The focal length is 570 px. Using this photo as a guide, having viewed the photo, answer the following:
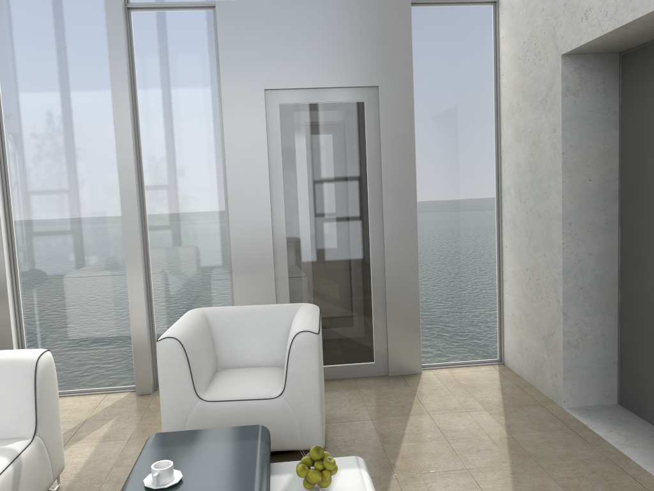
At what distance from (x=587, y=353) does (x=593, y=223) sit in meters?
0.79

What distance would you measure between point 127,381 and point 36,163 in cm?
167

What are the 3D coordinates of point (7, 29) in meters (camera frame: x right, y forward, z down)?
(-2.17, 3.84, -1.47)

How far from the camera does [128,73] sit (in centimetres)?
385

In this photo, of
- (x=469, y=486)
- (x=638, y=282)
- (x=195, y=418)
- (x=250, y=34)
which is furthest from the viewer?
(x=250, y=34)

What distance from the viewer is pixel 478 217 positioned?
4.26 m

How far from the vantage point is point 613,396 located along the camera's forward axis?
3.49m

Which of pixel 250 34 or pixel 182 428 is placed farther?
pixel 250 34

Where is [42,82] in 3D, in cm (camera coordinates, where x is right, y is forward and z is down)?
(-196, 389, -112)

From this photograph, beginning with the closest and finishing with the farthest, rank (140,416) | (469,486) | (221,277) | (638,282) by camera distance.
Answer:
(469,486), (638,282), (140,416), (221,277)

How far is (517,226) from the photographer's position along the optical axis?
13.0ft

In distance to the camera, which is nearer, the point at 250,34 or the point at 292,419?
the point at 292,419

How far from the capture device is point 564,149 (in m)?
3.31

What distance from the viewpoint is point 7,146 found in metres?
3.91

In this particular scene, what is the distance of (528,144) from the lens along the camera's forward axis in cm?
374

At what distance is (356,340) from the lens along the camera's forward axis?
164 inches

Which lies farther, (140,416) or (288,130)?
(288,130)

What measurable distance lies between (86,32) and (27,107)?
0.66 meters

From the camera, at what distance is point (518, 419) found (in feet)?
10.9

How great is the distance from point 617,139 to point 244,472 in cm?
279

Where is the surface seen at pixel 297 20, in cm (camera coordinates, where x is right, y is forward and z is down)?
(-20, 390, -155)

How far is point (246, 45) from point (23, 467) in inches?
112

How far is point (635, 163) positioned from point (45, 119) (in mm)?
3777
